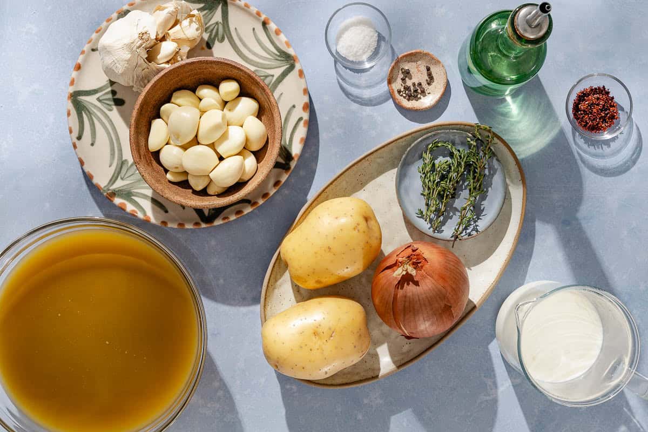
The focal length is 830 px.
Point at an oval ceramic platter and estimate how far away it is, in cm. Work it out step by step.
Pixel: (395, 235)
Opposite edges: (305, 380), (511, 149)
Span in the image = √((511 − 305)² + (380 − 149)²) = 310 px
Actual span ≈ 27.3 cm
Distance = focal length × actual span / span in the image = 830 × 27.3 / 310 = 73.1 cm
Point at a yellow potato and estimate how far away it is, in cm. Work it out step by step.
Pixel: (317, 338)
Opposite edges: (263, 351), (366, 325)
Span in the image = √((366 − 263)² + (351 − 325)²) = 106 px
Actual span ≈ 8.6 cm
Distance = focal length × actual span / span in the image = 830 × 8.6 / 106 = 67.3 cm
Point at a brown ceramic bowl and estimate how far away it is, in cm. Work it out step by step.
Pixel: (191, 81)
Opposite edges: (147, 182), (255, 74)
Span in the image = √((255 − 147)² + (182 − 74)²) = 153 px
Actual span ≈ 12.8 cm
Distance = focal length × actual span / span in the image = 830 × 12.8 / 153 = 69.4 cm
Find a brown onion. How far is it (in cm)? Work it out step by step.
Pixel: (420, 289)
Opposite edges: (373, 304), (467, 274)
Span in the image = √((467 − 373)² + (304 − 274)²) = 99 px
Actual span ≈ 7.9 cm
Distance = focal length × actual span / span in the image = 830 × 7.9 / 99 = 66.2 cm
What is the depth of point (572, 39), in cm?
75.5
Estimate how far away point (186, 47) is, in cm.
70.2
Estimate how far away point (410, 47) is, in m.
0.75
